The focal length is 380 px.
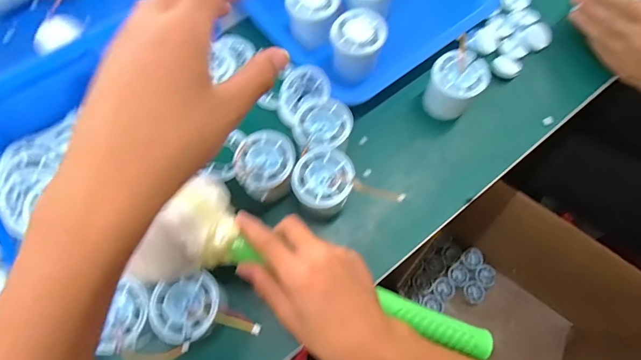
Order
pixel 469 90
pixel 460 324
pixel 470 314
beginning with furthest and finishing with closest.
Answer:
pixel 470 314, pixel 469 90, pixel 460 324

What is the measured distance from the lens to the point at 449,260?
3.411 feet

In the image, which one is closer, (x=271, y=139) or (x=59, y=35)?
(x=271, y=139)

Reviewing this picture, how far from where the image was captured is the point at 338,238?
39.5cm

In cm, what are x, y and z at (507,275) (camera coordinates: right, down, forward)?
(49.7, 25.5, 102.4)

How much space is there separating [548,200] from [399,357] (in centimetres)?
56.1

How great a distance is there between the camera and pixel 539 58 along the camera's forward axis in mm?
470

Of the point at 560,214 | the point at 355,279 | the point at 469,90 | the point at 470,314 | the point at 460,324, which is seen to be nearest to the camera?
the point at 355,279

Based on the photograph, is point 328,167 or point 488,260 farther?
point 488,260

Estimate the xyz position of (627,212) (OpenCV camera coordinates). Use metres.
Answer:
(0.496, 0.053, 0.621)

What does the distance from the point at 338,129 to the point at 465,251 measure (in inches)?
31.70

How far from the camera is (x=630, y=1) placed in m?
0.414

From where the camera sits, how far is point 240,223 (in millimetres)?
337

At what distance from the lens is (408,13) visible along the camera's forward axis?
0.538 meters

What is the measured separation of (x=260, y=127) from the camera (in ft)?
1.422

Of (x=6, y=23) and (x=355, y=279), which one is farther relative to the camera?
(x=6, y=23)

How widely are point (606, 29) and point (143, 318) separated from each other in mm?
567

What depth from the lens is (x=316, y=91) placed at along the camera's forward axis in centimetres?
41.9

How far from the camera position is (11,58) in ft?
1.524

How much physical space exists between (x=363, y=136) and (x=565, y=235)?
550 mm

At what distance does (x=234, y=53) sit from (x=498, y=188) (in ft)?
1.891

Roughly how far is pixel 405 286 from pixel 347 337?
2.510 feet

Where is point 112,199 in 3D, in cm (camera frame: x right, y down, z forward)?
(-9.6, 0.9, 17.8)
